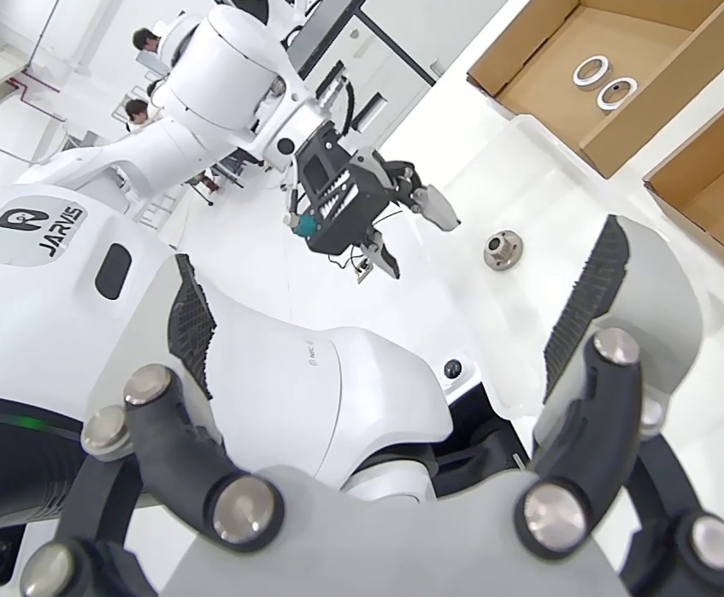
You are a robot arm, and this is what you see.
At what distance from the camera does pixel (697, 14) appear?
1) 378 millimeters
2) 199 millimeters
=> 1) 378 millimeters
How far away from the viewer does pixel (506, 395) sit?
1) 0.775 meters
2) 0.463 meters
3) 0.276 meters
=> 2) 0.463 meters
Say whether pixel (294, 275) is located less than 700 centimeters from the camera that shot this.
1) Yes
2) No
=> 1) Yes
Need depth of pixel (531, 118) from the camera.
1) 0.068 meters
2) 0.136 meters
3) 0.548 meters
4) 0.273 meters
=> 3) 0.548 meters
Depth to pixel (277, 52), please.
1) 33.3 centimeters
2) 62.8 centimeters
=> 1) 33.3 centimeters
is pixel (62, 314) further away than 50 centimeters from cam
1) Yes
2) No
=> 2) No
